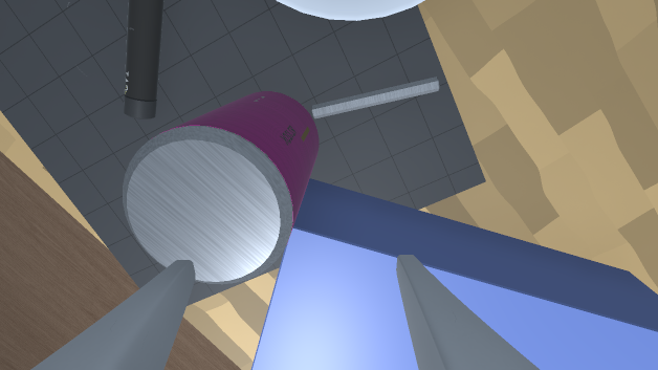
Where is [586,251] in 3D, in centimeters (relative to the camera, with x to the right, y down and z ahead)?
(18.8, 4.8, 26.7)

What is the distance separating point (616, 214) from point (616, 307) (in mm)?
79

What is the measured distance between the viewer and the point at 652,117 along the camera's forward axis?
232 millimetres

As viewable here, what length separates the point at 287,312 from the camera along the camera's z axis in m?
0.21

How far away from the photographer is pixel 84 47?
237 mm

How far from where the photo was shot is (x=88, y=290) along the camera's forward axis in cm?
136.3

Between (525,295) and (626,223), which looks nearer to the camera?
(525,295)

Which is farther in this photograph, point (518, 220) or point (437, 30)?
point (518, 220)

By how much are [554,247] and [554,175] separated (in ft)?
0.19

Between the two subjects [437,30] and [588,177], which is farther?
[588,177]

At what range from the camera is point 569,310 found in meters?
0.20

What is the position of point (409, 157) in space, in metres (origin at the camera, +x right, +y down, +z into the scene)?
(0.055, -0.019, 0.249)

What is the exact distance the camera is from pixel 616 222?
0.846 ft

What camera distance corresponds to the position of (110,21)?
230 mm

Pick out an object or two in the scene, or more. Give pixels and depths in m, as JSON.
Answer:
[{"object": "can", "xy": [223, 187], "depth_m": 0.132}, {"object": "marker", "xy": [143, 56], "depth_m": 0.219}, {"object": "box", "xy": [485, 268], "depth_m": 0.205}]

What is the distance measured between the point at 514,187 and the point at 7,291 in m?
1.80

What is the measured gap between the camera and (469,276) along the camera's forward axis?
7.57 inches

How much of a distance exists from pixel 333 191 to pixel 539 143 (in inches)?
5.50
